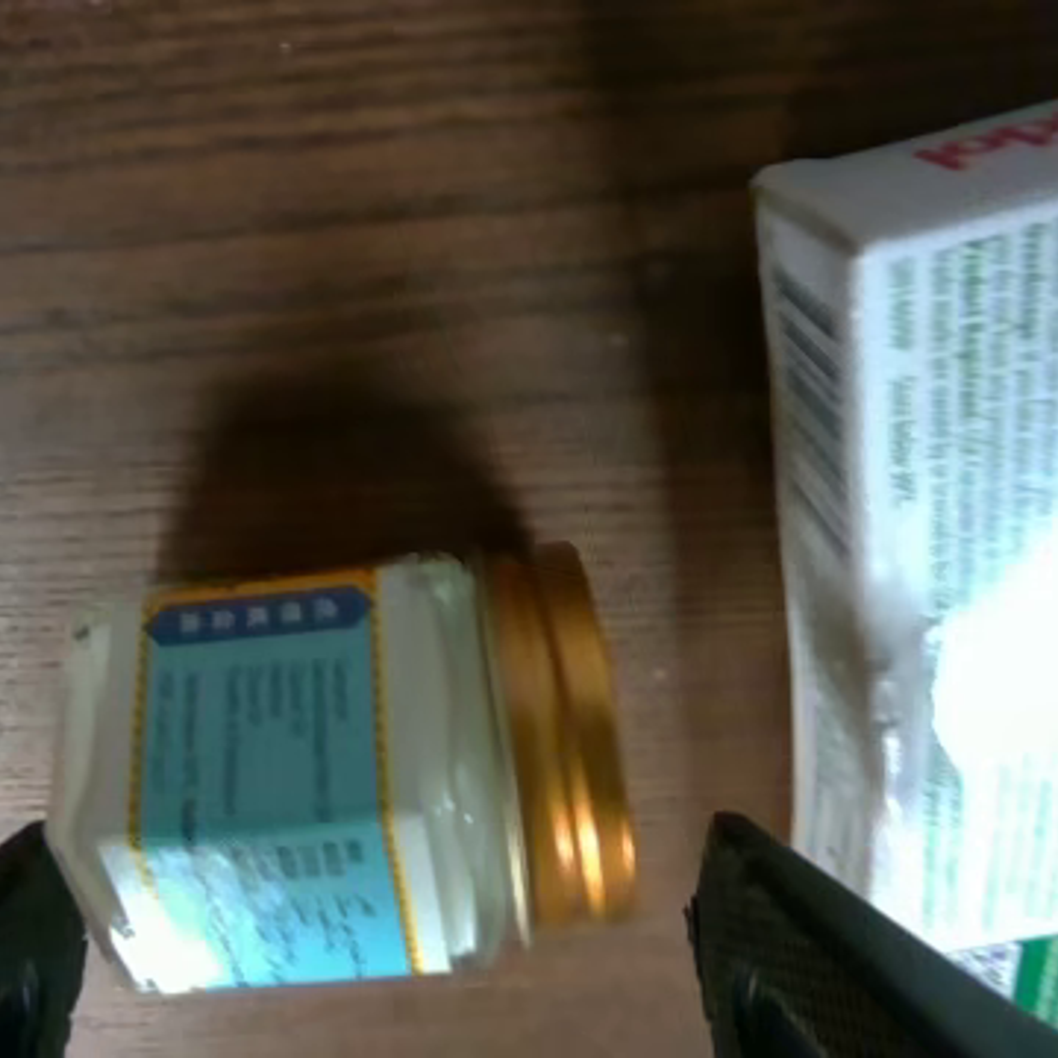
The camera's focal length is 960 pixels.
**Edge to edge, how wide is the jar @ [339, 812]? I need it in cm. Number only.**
5.0

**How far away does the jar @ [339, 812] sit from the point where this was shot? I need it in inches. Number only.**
3.1

